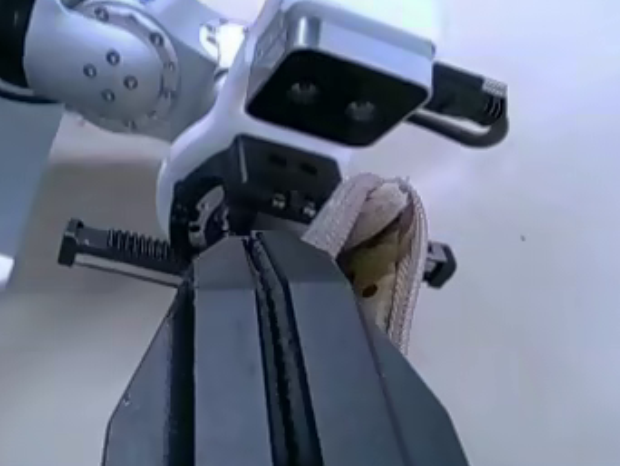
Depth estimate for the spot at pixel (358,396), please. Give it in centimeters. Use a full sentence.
The spot at pixel (358,396) appears at a camera distance of 6.7 centimeters.
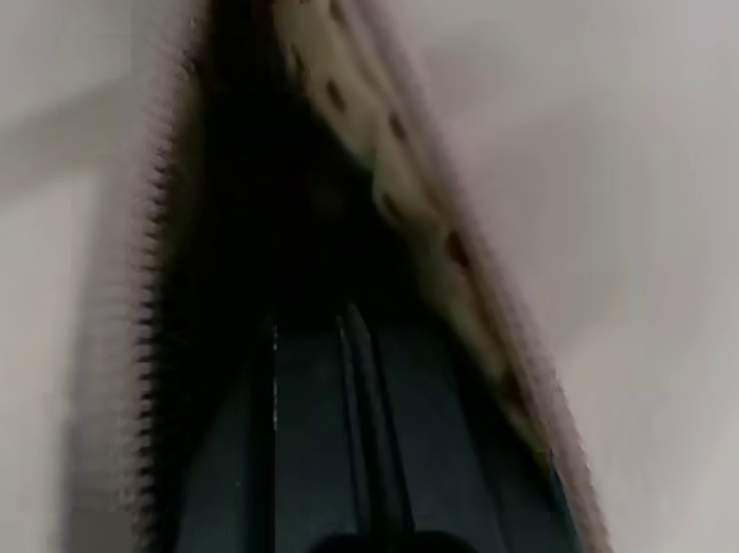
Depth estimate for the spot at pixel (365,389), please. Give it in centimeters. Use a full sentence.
The spot at pixel (365,389) appears at a camera distance of 7.0 centimeters.
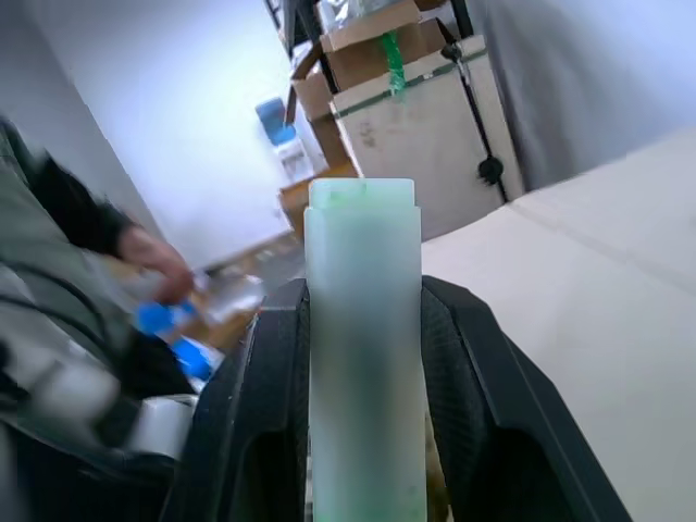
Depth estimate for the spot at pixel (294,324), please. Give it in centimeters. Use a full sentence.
The spot at pixel (294,324) appears at a camera distance of 7.3 centimeters.
